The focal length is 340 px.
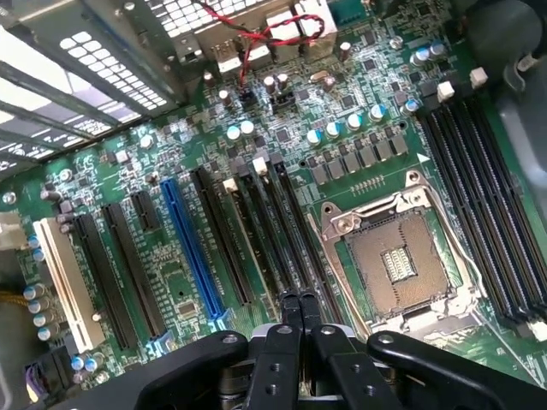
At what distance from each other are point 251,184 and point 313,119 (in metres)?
0.058

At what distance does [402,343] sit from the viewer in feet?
0.326

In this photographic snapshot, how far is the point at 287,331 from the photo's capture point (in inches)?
4.35

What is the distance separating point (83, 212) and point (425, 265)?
0.725ft

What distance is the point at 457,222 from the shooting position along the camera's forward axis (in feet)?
0.678

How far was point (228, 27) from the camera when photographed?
0.187 meters

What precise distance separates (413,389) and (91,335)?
7.46 inches

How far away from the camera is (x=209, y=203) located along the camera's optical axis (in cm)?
20.7

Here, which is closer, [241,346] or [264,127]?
[241,346]

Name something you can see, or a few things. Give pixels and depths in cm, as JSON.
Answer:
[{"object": "square processor socket", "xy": [397, 261], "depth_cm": 20.7}, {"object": "green motherboard", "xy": [170, 257], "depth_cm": 21.6}]

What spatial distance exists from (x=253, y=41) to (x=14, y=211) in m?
0.191

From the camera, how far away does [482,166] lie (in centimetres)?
20.3

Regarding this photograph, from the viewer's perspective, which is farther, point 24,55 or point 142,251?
point 142,251

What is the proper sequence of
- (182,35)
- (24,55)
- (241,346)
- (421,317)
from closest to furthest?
(241,346), (24,55), (182,35), (421,317)

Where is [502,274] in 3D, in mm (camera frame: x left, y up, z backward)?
(-138, -42, -200)

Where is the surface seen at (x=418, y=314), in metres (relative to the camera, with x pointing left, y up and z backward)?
(-0.088, -0.067, -0.203)

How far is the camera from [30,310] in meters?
0.210

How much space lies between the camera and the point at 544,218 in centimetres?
20.1
